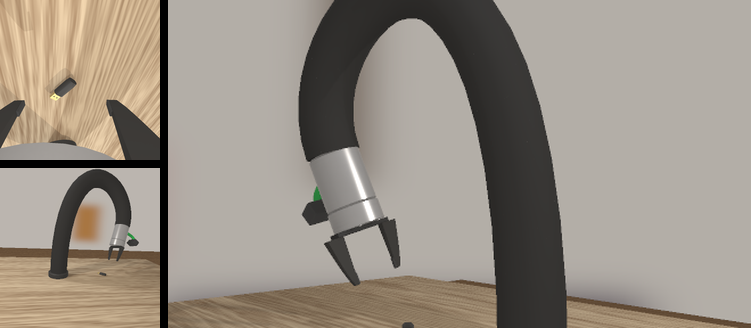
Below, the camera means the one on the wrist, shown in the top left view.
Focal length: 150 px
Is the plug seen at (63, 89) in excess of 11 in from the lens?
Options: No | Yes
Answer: No
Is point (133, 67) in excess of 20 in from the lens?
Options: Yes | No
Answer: No
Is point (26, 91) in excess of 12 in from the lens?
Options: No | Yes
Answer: No
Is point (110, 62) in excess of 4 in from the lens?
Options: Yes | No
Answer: Yes
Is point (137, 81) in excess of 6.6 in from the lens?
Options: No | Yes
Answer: Yes
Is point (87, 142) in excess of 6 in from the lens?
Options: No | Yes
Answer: Yes
